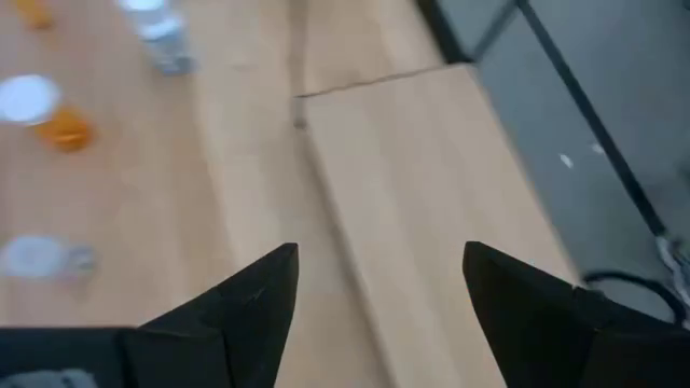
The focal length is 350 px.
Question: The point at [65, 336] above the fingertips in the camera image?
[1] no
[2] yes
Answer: [1] no

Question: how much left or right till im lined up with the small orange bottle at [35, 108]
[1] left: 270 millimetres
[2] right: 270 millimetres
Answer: [1] left: 270 millimetres

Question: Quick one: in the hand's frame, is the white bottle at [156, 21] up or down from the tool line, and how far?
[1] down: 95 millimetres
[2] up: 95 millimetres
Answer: [2] up: 95 millimetres

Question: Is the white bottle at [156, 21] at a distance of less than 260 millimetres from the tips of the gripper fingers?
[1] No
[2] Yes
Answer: [1] No

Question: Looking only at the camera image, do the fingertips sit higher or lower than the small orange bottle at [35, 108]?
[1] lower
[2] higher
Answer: [1] lower

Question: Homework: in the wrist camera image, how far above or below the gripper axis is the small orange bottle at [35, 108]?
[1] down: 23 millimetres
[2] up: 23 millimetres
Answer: [2] up: 23 millimetres

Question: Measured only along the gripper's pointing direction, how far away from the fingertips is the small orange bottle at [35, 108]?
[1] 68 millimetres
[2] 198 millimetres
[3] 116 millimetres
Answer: [2] 198 millimetres

